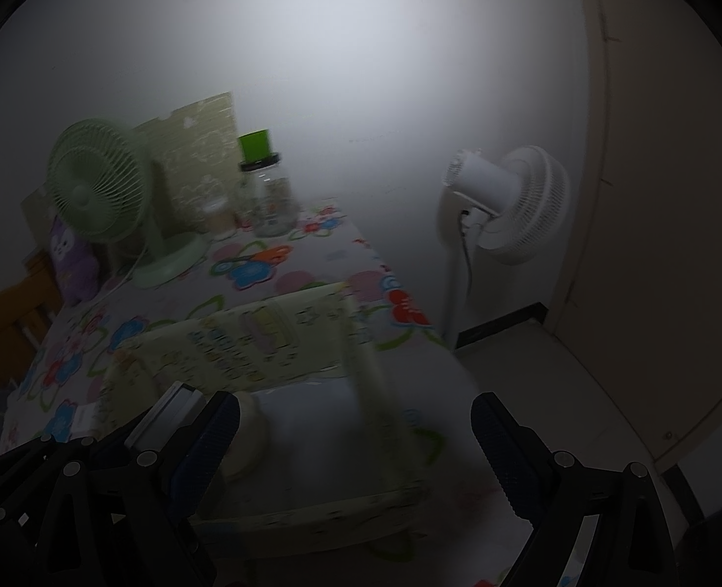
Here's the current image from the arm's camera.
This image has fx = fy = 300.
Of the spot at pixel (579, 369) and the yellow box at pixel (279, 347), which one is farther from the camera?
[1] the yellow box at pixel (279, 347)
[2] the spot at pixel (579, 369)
[2] the spot at pixel (579, 369)

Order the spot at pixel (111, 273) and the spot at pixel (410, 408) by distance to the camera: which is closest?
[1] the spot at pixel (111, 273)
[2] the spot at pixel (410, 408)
[2] the spot at pixel (410, 408)

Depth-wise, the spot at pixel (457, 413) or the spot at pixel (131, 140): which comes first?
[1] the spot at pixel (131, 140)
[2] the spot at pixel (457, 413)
[2] the spot at pixel (457, 413)

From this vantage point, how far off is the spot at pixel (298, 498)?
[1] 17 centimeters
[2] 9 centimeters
[1] 17 centimeters

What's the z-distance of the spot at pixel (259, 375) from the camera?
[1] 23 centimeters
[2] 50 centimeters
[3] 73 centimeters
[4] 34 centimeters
[1] 23 centimeters

